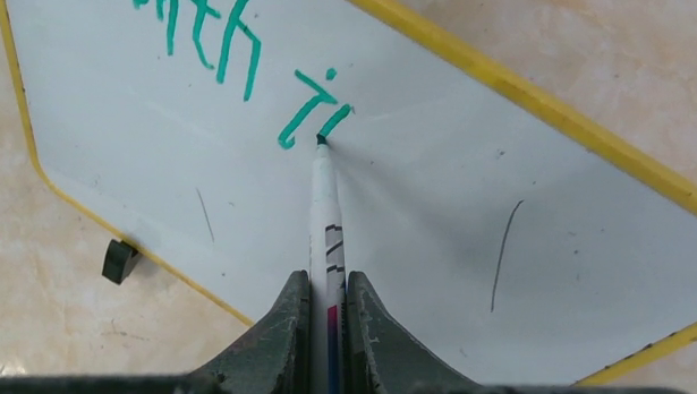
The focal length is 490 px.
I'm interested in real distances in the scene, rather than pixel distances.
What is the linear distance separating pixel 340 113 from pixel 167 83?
0.08m

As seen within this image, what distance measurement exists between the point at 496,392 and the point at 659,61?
35.7 centimetres

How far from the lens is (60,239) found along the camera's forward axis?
1.057ft

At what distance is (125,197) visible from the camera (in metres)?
0.27

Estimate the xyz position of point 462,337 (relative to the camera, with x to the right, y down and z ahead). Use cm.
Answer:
(5.0, 6.1, 21.0)

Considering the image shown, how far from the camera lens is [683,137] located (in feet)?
1.03

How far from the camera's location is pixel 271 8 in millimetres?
153

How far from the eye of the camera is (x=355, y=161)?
0.18m

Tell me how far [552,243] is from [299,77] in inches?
3.94

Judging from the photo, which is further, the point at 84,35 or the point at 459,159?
the point at 84,35

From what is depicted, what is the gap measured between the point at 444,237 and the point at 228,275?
13.8 cm

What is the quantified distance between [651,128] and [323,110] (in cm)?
25.1

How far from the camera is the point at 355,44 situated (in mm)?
147

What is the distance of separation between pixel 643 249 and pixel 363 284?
89 mm

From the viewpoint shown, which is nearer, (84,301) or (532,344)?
(532,344)

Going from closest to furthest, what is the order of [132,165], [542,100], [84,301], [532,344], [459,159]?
[542,100] → [459,159] → [532,344] → [132,165] → [84,301]

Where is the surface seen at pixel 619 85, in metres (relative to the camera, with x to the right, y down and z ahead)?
(0.175, -0.072, 0.318)

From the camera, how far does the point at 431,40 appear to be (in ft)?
0.45

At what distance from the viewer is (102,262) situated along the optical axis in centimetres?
32.0

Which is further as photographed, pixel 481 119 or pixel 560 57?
pixel 560 57

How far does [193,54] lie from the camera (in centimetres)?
18.0

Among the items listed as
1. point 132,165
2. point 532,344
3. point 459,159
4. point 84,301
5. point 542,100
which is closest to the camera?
point 542,100

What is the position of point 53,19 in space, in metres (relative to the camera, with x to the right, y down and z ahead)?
(-0.123, -0.074, 0.205)
